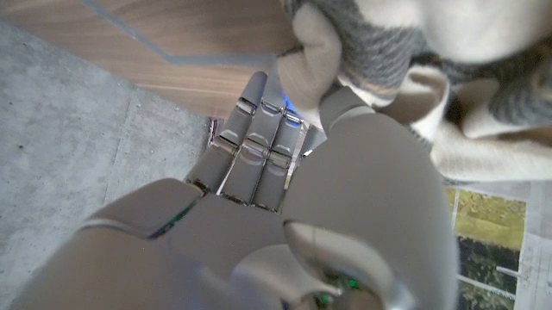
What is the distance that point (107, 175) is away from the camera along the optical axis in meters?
0.394

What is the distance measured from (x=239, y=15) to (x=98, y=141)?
0.405 m

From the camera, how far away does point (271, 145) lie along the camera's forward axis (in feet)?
0.392

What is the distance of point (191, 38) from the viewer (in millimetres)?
175

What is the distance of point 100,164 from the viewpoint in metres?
0.380

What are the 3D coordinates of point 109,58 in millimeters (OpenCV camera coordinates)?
(-254, -142, 287)

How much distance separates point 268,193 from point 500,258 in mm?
393

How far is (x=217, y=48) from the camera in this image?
0.179 meters

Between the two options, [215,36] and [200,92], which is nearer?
[215,36]

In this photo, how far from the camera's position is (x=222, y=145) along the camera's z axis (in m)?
0.110

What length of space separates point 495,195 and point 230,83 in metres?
0.426

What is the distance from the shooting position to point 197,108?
470mm

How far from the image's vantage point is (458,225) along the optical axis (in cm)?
30.8

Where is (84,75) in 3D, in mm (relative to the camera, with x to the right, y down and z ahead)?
(-339, -139, 334)

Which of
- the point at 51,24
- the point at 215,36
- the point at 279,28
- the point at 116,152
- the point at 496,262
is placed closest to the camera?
the point at 279,28

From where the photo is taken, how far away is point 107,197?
40.1 centimetres

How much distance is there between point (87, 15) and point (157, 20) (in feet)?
0.282

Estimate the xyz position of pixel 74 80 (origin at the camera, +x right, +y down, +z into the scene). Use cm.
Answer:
(-34.7, -12.8, 32.6)

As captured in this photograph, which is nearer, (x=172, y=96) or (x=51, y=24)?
(x=51, y=24)

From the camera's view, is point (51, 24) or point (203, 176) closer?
point (203, 176)

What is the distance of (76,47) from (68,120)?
122 millimetres

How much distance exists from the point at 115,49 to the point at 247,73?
0.599 feet

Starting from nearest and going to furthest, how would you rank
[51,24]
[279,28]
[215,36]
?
1. [279,28]
2. [215,36]
3. [51,24]
